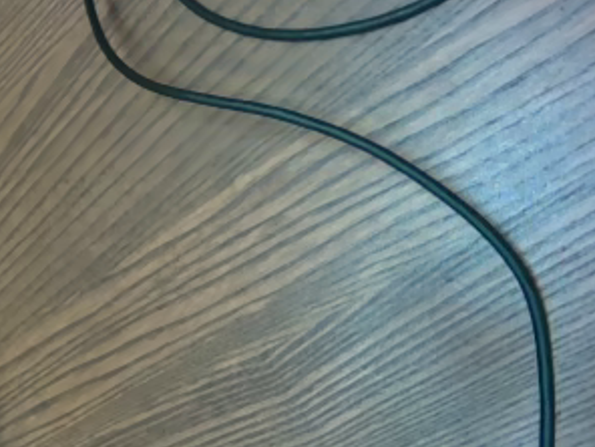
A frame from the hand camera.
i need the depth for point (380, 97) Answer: about 0.273 metres
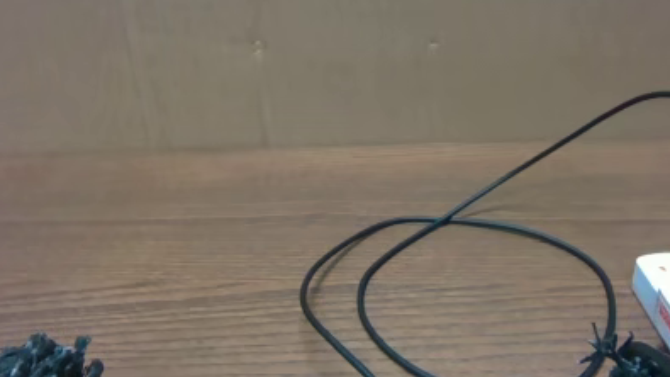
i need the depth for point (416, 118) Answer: about 0.618 metres
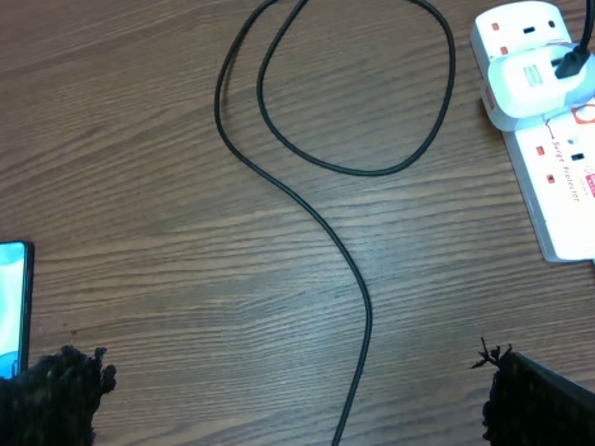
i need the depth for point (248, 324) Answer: about 0.341 metres
